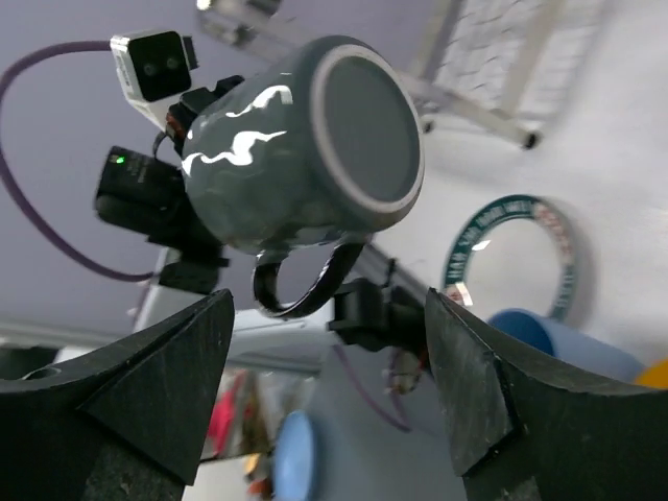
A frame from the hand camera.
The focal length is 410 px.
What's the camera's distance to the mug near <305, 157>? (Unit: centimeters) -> 14.3 cm.
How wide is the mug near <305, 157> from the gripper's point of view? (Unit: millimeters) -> The mug near <305, 157>: about 105 mm.
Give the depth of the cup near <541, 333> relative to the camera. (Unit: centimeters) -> That's 32.1 cm.
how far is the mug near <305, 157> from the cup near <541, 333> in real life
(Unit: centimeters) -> Estimated: 26.5 cm.
